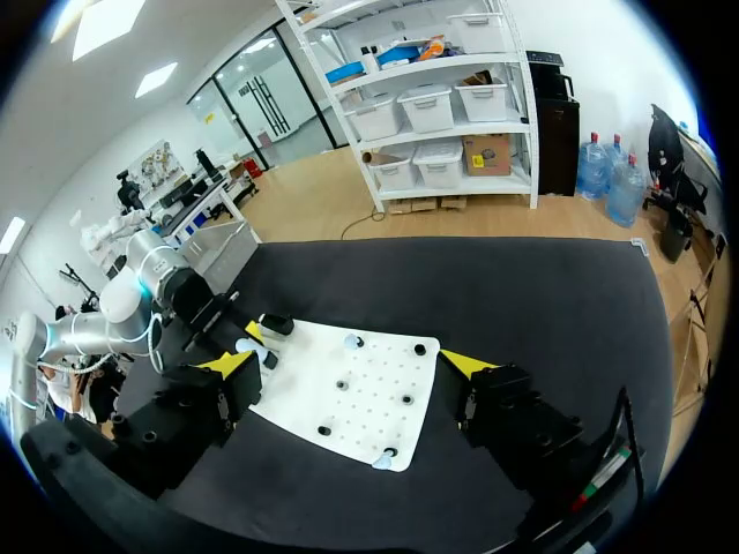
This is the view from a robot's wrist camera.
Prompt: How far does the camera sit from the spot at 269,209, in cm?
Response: 275.5 centimetres

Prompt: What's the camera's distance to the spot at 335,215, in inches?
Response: 82.0 inches

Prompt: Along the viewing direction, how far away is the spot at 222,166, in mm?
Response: 3608 millimetres

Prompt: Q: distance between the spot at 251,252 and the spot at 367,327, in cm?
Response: 40.2 centimetres

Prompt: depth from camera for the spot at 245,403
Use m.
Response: 0.080 metres

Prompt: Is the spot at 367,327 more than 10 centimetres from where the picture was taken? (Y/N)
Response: Y

